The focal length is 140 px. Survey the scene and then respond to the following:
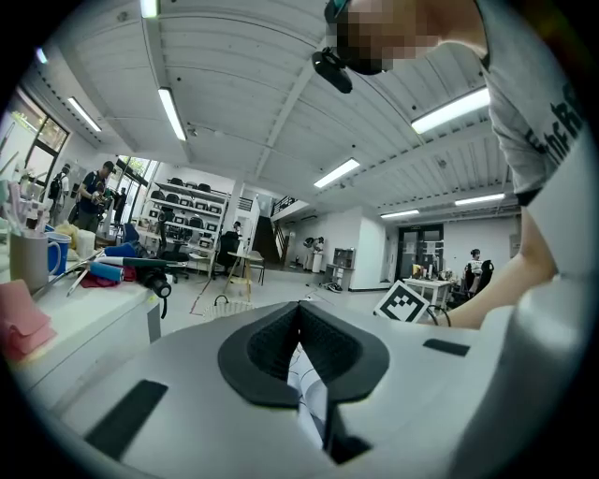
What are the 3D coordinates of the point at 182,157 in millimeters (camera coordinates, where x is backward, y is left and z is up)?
(-3006, 3223, 2160)

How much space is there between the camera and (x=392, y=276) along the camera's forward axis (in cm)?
503.1

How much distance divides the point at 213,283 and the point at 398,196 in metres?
5.205

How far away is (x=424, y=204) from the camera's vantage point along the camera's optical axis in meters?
3.207

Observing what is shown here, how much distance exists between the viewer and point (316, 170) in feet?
10.697

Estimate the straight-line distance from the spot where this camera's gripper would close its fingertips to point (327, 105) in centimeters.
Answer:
237.6

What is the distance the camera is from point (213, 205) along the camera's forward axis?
122.74 inches

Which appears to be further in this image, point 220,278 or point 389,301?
point 220,278

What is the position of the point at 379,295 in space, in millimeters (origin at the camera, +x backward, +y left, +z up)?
(-3963, -2628, -1942)

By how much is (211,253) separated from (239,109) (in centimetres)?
290.6

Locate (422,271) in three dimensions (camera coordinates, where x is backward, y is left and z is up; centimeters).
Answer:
(-230.3, -257.2, -76.5)

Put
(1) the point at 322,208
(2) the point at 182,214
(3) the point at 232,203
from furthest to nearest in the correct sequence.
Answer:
(1) the point at 322,208
(3) the point at 232,203
(2) the point at 182,214

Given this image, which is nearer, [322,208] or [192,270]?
[192,270]

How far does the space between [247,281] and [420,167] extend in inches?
156.49

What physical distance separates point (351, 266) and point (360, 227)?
4.210 ft

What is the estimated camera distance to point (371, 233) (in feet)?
15.024

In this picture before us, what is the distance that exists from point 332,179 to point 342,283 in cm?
307.3

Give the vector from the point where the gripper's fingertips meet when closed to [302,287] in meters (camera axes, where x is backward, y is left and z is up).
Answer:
(-3.716, -0.141, -1.437)

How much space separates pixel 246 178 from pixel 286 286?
10.722 ft

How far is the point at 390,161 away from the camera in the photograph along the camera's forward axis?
2.256 metres

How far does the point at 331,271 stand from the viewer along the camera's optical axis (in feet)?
15.814

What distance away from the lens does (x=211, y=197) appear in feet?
10.443

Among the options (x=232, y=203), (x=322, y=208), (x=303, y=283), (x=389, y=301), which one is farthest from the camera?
(x=322, y=208)

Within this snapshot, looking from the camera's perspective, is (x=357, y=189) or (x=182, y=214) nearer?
(x=182, y=214)

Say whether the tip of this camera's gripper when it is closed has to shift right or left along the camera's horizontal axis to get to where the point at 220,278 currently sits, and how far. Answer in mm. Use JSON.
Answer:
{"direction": "left", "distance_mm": 1804}

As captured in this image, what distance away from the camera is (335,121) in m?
1.784

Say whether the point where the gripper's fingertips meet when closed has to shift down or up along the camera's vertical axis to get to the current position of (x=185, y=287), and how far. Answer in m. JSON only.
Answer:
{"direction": "down", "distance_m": 0.831}
